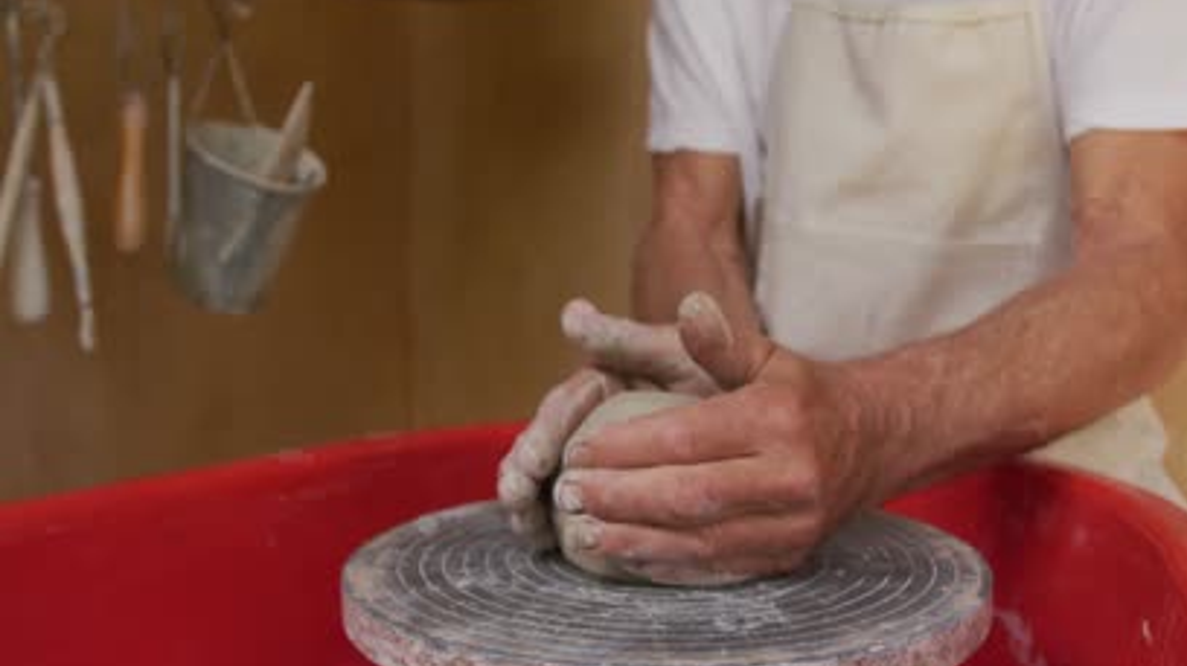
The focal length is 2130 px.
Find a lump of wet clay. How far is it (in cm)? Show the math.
Location: (592, 426)
Endpoints: (577, 565), (635, 391)
Span in pixels = sqrt((635 - 577)^2 + (565 - 391)^2) = 183 px
Physical span: about 8.6 cm
Depth = focal length * physical span / span in pixels = 2130 * 8.6 / 183 = 100.1 cm
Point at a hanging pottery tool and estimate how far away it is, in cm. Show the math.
Location: (68, 196)
Endpoints: (50, 7), (91, 350)
Span in pixels = sqrt((91 - 50)^2 + (350 - 7)^2) = 345 px
Physical span: about 22.5 cm
Depth = focal length * physical span / span in pixels = 2130 * 22.5 / 345 = 138.9 cm
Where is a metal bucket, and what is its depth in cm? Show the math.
Location: (237, 216)
Endpoints: (219, 312), (251, 126)
Span in pixels = sqrt((251 - 219)^2 + (312 - 126)^2) = 189 px
Physical span: about 12.8 cm
Depth = focal length * physical span / span in pixels = 2130 * 12.8 / 189 = 144.3 cm
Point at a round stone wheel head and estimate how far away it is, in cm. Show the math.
Location: (664, 632)
Endpoints: (344, 620), (984, 626)
Span in pixels = sqrt((984 - 344)^2 + (626 - 620)^2) = 640 px
Physical span: about 28.4 cm
Depth = focal length * physical span / span in pixels = 2130 * 28.4 / 640 = 94.5 cm
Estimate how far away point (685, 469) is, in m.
0.919
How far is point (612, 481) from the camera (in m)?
0.923
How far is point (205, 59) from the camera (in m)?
1.640
